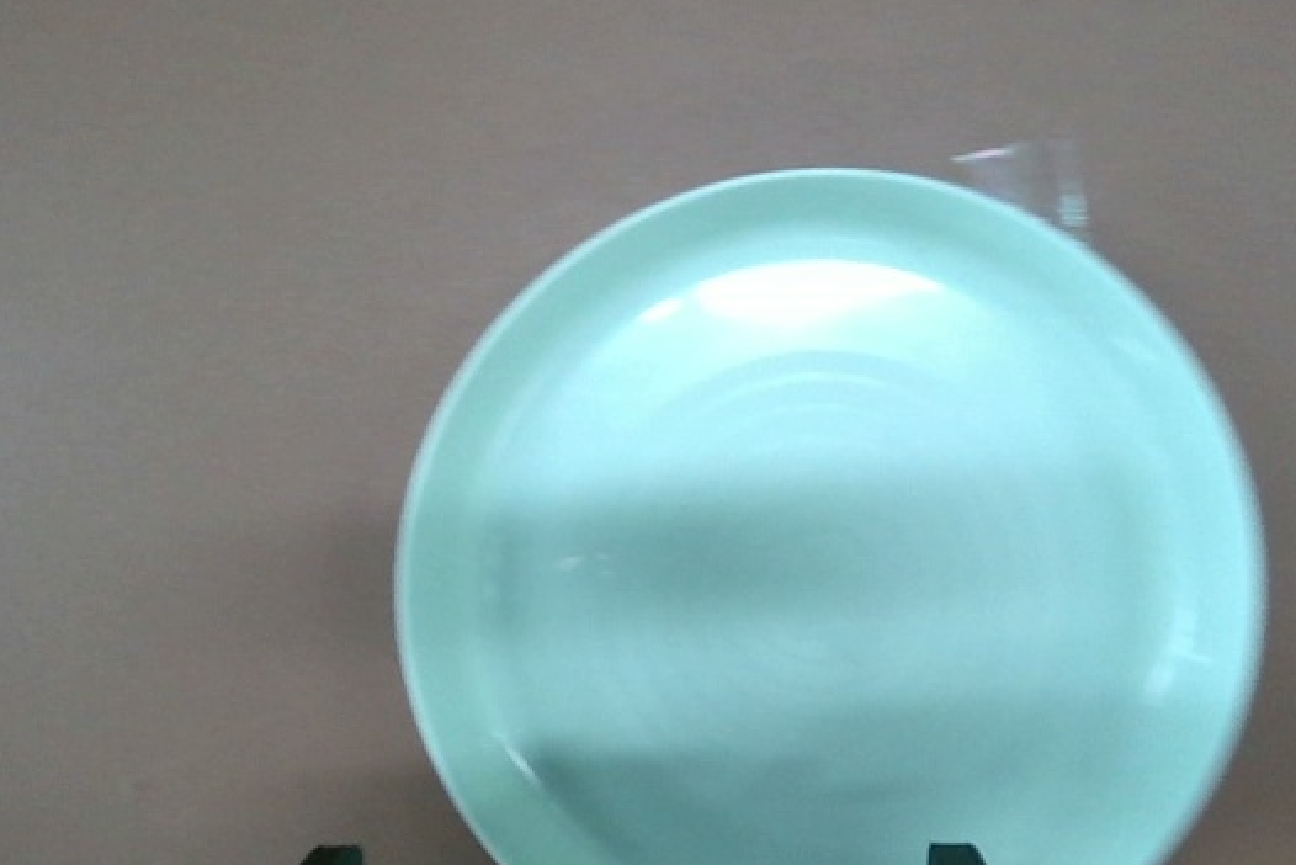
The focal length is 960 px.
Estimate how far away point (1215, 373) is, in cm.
21.8
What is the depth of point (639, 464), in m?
0.218
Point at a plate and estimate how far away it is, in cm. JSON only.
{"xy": [834, 543], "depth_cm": 21.9}
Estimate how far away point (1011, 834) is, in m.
0.216
